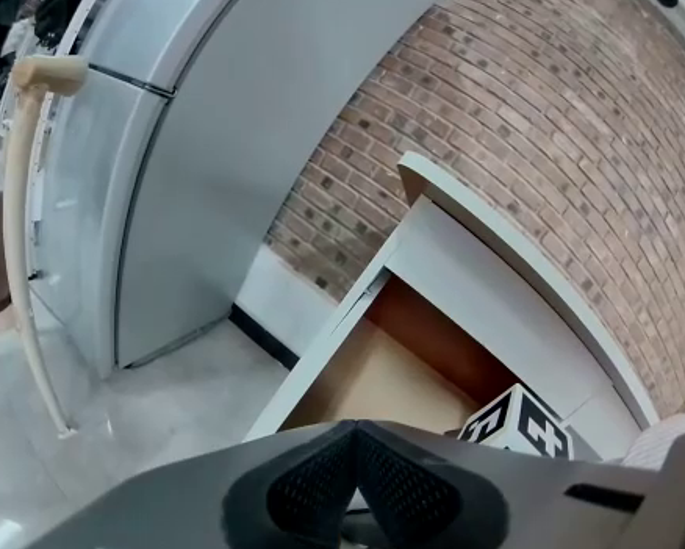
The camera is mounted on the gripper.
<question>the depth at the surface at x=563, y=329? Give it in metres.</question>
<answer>0.188</answer>
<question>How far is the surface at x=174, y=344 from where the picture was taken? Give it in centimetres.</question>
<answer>66.9</answer>
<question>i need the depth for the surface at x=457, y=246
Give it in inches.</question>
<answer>8.5</answer>
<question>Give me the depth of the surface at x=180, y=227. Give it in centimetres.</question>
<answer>46.5</answer>
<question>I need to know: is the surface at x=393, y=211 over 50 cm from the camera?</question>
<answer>Yes</answer>
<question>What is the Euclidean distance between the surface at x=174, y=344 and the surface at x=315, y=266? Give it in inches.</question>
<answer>21.8</answer>
